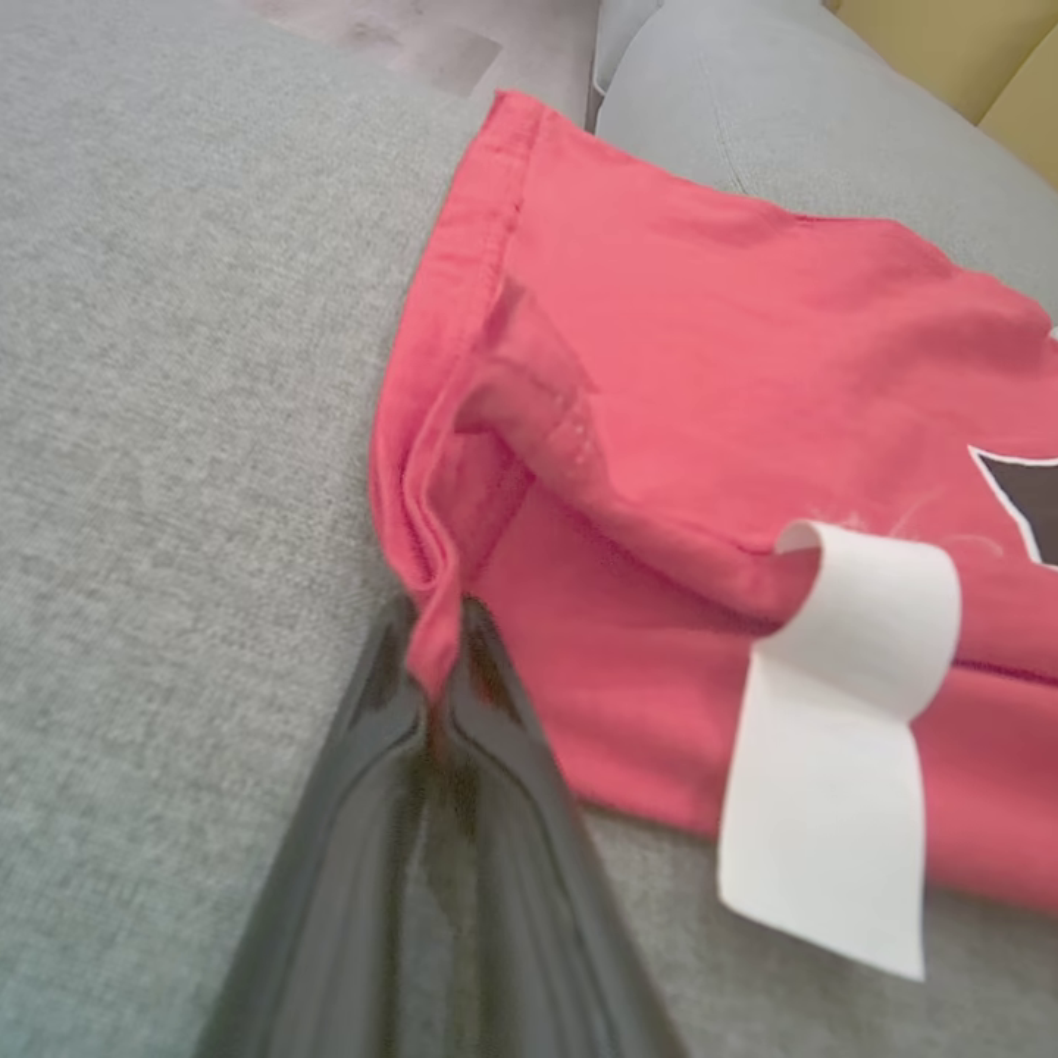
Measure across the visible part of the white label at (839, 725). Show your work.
Real size ~ 5.5 cm
Endpoints: (817, 945), (859, 533)
Apparent size = sqrt((859 - 817)**2 + (945 - 533)**2) = 414 px
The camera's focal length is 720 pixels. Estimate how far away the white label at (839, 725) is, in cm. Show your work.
Distance = focal length * real size / apparent size = 720 * 5.5 / 414 = 9.6 cm
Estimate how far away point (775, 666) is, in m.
0.102
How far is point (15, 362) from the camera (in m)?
0.109
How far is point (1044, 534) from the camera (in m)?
0.155
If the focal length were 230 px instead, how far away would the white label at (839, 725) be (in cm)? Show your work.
Distance = focal length * real size / apparent size = 230 * 5.5 / 414 = 3.1 cm
